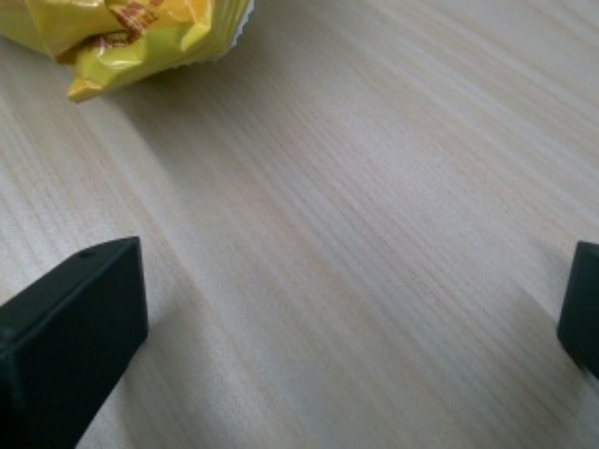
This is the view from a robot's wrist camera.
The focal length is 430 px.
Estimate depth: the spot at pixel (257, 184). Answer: approx. 115 mm
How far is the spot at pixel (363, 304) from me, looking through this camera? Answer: approx. 100 mm
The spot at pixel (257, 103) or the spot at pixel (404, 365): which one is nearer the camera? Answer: the spot at pixel (404, 365)
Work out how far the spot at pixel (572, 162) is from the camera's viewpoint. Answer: approx. 117 mm
